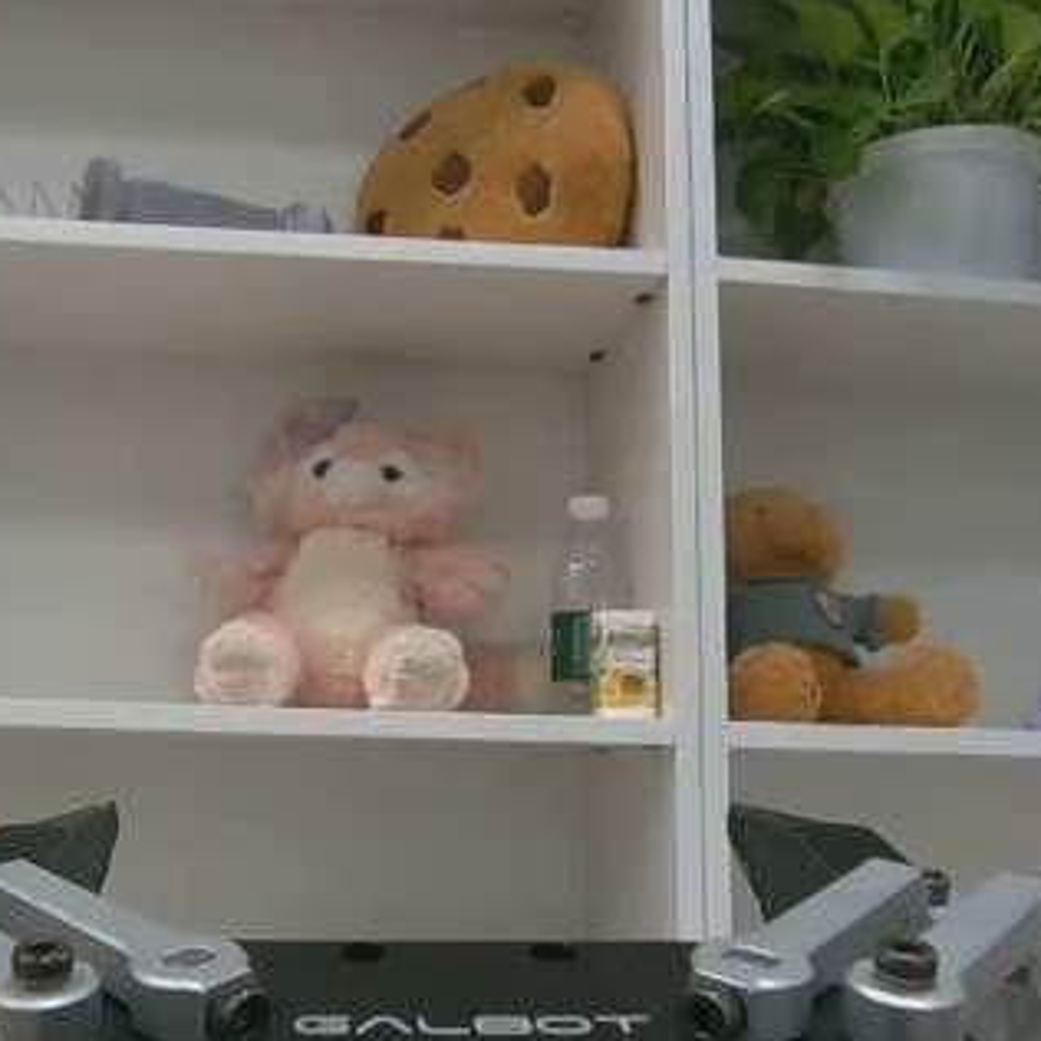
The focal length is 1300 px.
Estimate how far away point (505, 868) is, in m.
1.103
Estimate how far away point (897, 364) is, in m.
1.124
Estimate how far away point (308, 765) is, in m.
1.104
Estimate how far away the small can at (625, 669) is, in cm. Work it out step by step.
Real size ~ 7.6 cm
Edge pixels: (623, 610), (627, 715)
Apparent size = sqrt((627 - 623)**2 + (715 - 610)**2) = 105 px
Distance = focal length * real size / apparent size = 1300 * 7.6 / 105 = 94.1 cm
